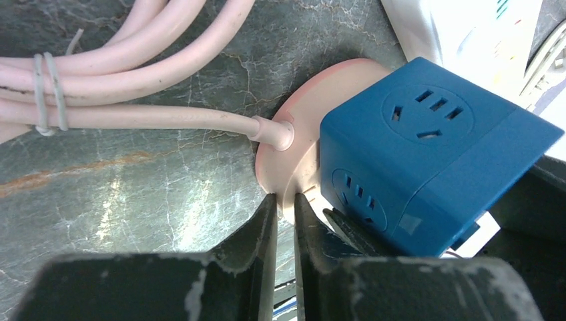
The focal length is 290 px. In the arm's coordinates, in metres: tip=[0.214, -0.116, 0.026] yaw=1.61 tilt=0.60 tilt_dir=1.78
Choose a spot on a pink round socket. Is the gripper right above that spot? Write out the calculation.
Pink round socket: pixel (314, 107)
Spot straight below the gripper: (259, 169)
Offset right in the picture ≈ 0.020 m
Offset up in the picture ≈ 0.045 m
Picture right, in the arm's axes = (cos(yaw), sin(yaw)) = (cos(1.61), sin(1.61)) = (-0.039, 0.999)
Picture up, in the arm's axes = (-sin(yaw), cos(yaw)) = (-0.999, -0.039)
Move = offset right · picture right + offset up · picture up = 0.020 · (-0.039, 0.999) + 0.045 · (-0.999, -0.039) = (-0.046, 0.018) m
Goal = tip + move = (0.214, -0.116) + (-0.046, 0.018) = (0.168, -0.098) m
Distance to move = √((-0.046)² + 0.018²) = 0.049 m
Lined up (within 0.02 m)? 0.049 ≥ 0.02, so no
